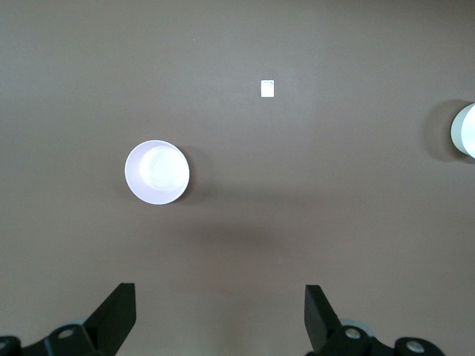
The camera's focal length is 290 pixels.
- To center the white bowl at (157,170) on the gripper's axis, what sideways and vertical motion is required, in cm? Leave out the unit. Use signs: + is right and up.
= -15.3, 4.8
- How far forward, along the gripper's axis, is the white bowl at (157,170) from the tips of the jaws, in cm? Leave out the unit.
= 41.1
